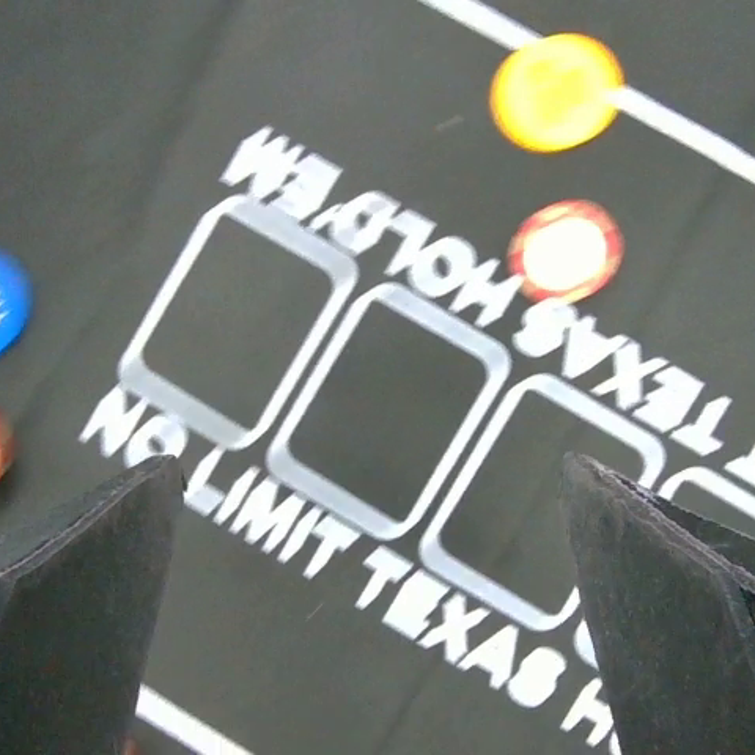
To push the orange button near (x=554, y=93) off the nearer of the photo's left and right edges, which side of it do I poke, left or right?
left
From which side should air be blown at the lone red chip near (x=563, y=247) to move it toward the photo's middle, left or right?
right
